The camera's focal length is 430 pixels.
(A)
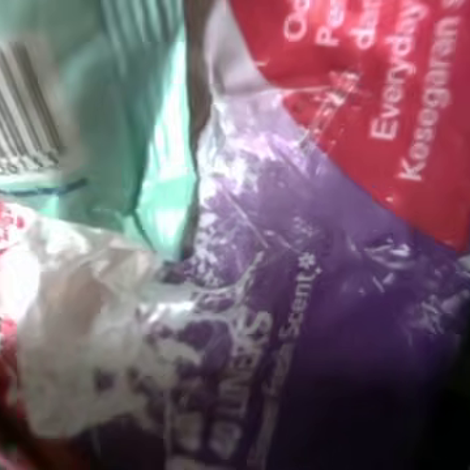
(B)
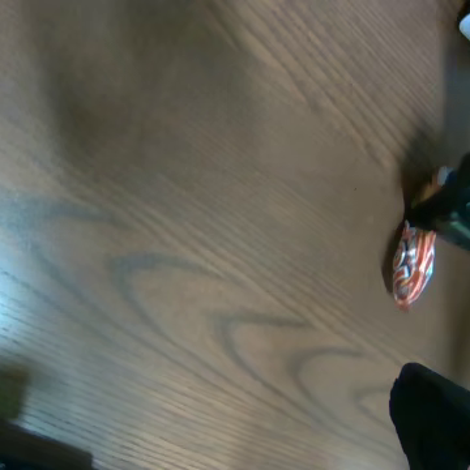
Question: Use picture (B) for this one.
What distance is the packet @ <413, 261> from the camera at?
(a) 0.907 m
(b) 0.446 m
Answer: (b) 0.446 m

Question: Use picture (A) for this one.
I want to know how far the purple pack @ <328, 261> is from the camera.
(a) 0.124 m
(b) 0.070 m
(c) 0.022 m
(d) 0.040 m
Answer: (b) 0.070 m

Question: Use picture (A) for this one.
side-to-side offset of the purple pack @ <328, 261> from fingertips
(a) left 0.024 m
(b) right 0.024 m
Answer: (b) right 0.024 m

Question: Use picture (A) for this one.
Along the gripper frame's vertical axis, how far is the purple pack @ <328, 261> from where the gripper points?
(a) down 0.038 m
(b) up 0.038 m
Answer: (b) up 0.038 m

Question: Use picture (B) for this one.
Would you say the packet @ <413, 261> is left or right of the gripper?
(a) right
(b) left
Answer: (a) right

